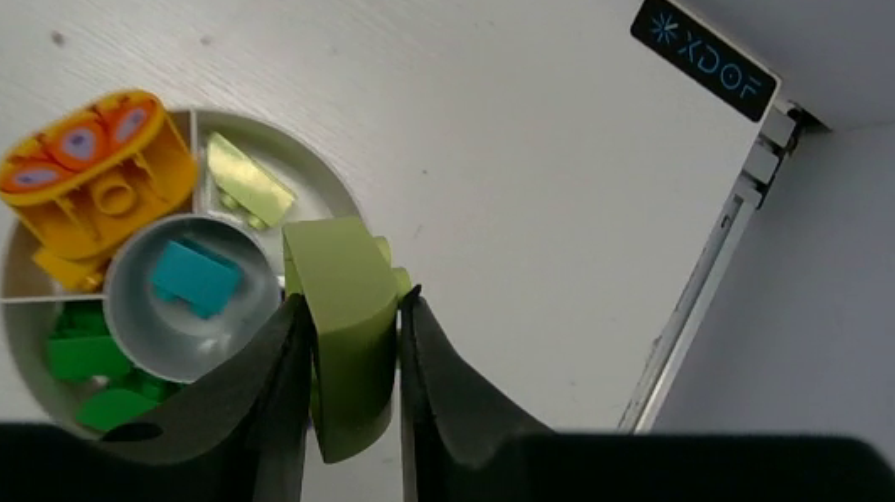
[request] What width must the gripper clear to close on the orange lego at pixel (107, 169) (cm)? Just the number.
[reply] 6.1
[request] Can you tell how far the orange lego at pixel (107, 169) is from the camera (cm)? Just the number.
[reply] 22.6
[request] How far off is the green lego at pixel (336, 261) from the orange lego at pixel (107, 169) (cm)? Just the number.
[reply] 12.1
